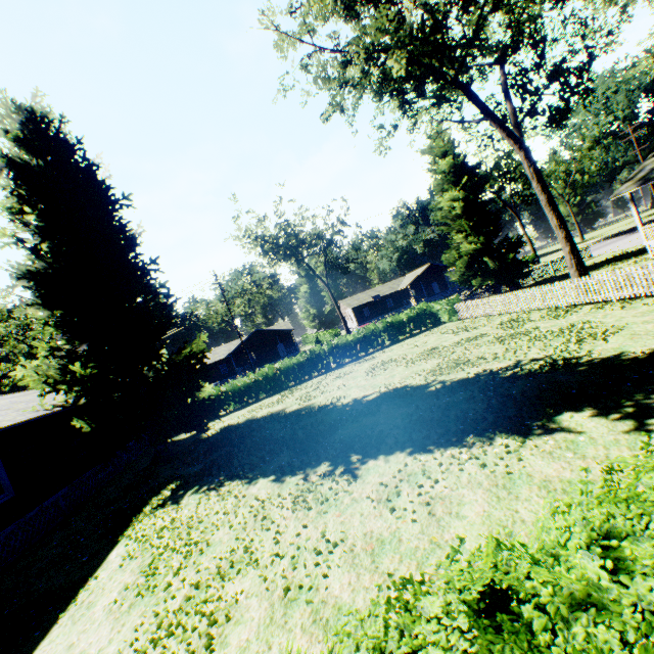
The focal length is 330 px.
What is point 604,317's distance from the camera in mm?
12672

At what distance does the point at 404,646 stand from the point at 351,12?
68.0 ft

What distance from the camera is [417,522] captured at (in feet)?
18.4

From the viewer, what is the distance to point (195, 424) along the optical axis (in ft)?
57.8

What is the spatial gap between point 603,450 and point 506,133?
55.9ft

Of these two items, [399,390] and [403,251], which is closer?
[399,390]

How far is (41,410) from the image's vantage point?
14367 mm

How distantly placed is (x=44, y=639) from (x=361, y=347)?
75.4ft

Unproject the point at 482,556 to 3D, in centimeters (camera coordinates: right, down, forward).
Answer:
(113, 166, 236)

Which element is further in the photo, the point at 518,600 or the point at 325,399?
the point at 325,399

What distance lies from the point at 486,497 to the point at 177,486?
11.2 metres

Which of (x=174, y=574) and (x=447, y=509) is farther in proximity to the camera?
(x=174, y=574)

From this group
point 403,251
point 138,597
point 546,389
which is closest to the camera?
point 138,597

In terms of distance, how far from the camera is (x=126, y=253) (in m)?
16.2

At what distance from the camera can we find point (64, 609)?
7.19 m

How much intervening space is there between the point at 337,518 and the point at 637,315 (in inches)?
492

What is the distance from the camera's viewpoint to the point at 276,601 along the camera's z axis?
5113 mm

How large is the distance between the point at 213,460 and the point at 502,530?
1213cm

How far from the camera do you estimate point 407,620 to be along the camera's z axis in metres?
2.18

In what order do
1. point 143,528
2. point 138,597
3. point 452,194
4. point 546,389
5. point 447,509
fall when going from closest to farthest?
point 447,509 < point 138,597 < point 546,389 < point 143,528 < point 452,194

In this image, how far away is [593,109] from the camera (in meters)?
74.9

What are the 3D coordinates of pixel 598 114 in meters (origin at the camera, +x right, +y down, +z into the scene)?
(61.97, -48.43, 74.69)

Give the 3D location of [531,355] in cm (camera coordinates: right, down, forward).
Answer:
(729, 100, 1164)
